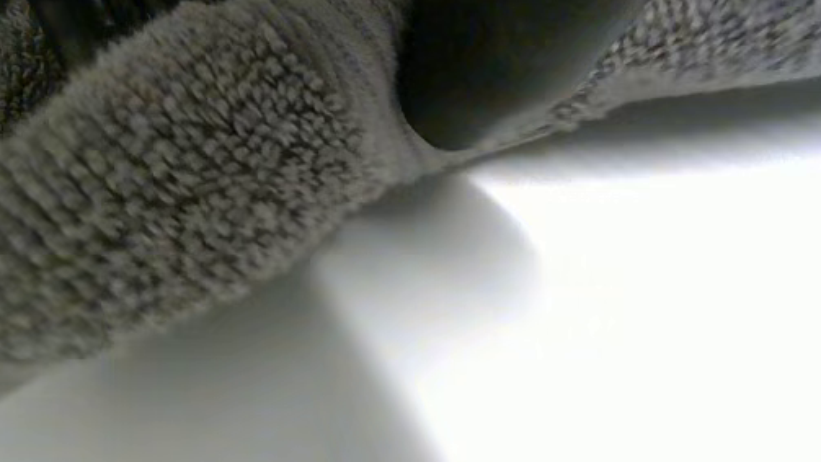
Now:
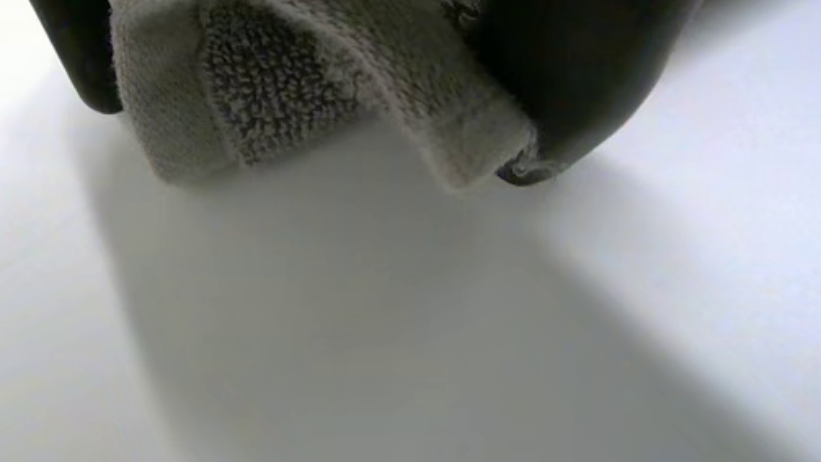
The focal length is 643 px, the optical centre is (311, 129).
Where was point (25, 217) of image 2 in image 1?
out of view
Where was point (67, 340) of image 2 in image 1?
out of view
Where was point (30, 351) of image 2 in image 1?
out of view
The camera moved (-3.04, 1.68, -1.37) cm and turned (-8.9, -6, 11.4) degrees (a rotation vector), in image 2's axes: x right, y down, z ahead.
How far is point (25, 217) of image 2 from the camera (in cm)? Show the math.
Same point in image 1: out of view, so can't triangulate
Estimated depth ~ 17.6 cm
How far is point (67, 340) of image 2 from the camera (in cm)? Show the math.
Same point in image 1: out of view, so can't triangulate
Estimated depth ~ 14.3 cm
